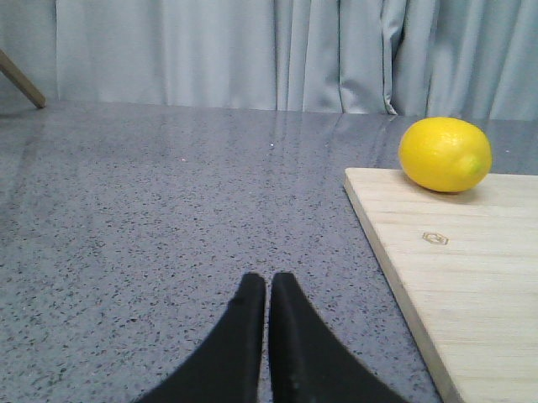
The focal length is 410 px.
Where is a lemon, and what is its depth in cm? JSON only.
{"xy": [443, 151], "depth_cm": 33.8}
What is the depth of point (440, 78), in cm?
72.3
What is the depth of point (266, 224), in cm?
33.8
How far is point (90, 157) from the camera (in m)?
0.462
